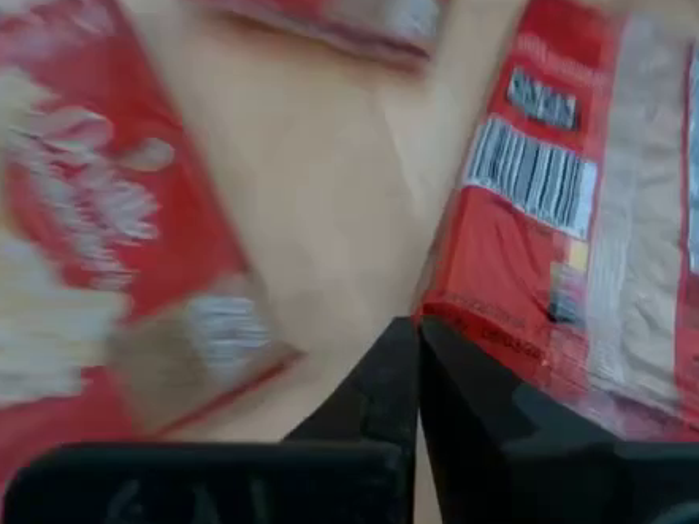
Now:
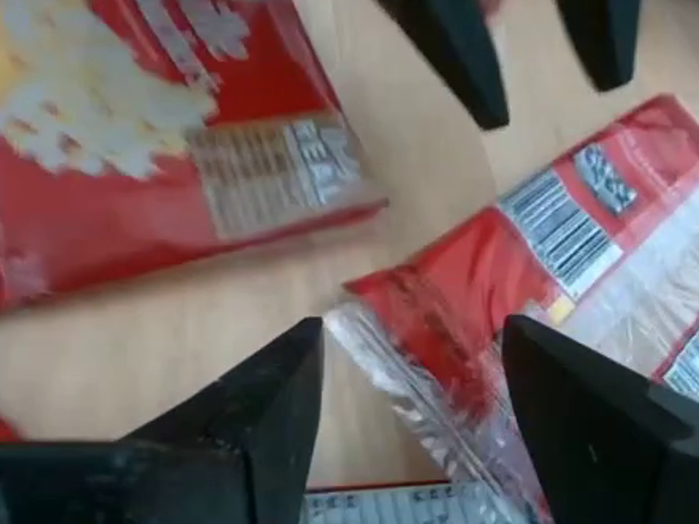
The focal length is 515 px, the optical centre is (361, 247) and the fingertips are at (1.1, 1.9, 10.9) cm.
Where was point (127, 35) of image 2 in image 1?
[48, 248]
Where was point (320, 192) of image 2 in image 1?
[227, 367]
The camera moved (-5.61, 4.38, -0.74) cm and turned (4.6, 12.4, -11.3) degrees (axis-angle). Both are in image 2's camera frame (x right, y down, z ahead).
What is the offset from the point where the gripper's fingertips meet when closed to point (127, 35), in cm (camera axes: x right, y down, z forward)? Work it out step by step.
Match in image 1: (48, 248)
Lens distortion: small
Corrected for the turn = (48, 248) rotated by (-4.6, -12.4, 11.3) degrees = (-126, 208)
Shift in x = -126 - 127 = -253 px
Pixels from centre = -126 - 361 = -487 px
Depth = (focal length * move right - pixels from centre * move ahead) / shift = (515 * (-5.61) - (-487) * (-0.74)) / (-253) = (-2889.15 - 360.38) / (-253) = -3249.53 / (-253) = 12.8 cm
Right of the camera = (x - centre x) * depth / focal length = (127 - 361) * 12.8 / 515 = -5.8 cm
Down from the camera = (y - centre y) * depth / focal length = (35 - 247) * 12.8 / 515 = -5.3 cm
Offset = (right, down, depth) - fingertips = (-5.8, -5.3, 12.8) - (1.1, 1.9, 10.9) = (-6.9, -7.2, 1.9) cm
If I closed now, would that point be between the fingertips? no
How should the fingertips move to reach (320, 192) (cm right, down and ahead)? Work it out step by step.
Match in image 1: (227, 367)
Lens distortion: small
Corrected for the turn = (227, 367) rotated by (-4.6, -12.4, 11.3) degrees = (66, 381)
Shift in x = 66 - 320 = -254 px
Pixels from centre = 66 - 361 = -295 px
Depth = (focal length * move right - pixels from centre * move ahead) / shift = (515 * (-5.61) - (-295) * (-0.74)) / (-254) = (-2889.15 - 218.3) / (-254) = -3107.45 / (-254) = 12.2 cm
Right of the camera = (x - centre x) * depth / focal length = (320 - 361) * 12.2 / 515 = -1.0 cm
Down from the camera = (y - centre y) * depth / focal length = (192 - 247) * 12.2 / 515 = -1.3 cm
Offset = (right, down, depth) - fingertips = (-1.0, -1.3, 12.2) - (1.1, 1.9, 10.9) = (-2.1, -3.2, 1.3) cm
If I closed now, would that point be between the fingertips? no
